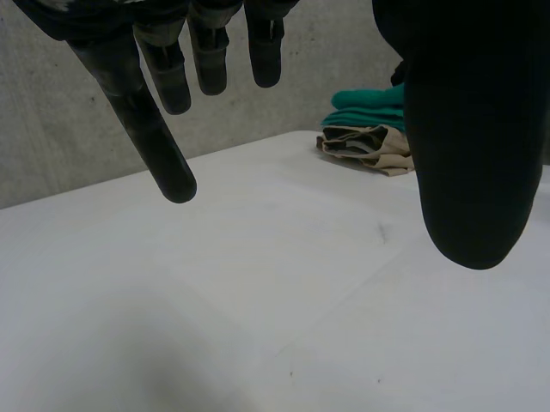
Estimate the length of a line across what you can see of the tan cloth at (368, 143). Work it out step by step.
Actual span: about 7.3 cm
Edge pixels: (362, 163), (375, 126)
Apparent span = sqrt((375 - 362)^2 + (163 - 126)^2) = 39 px
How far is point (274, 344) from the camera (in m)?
0.262
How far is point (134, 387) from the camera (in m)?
0.233
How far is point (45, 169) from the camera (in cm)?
58.0
